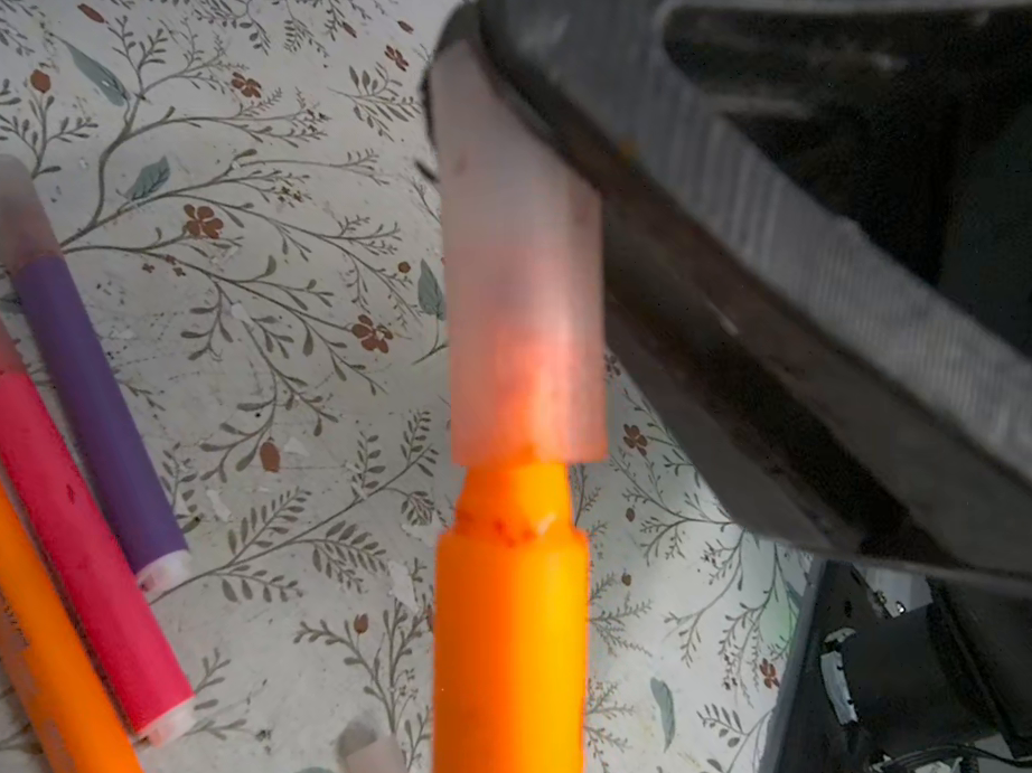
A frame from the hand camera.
the translucent cap at column 522, row 206 / the pink pen at column 127, row 639 distance: 16 centimetres
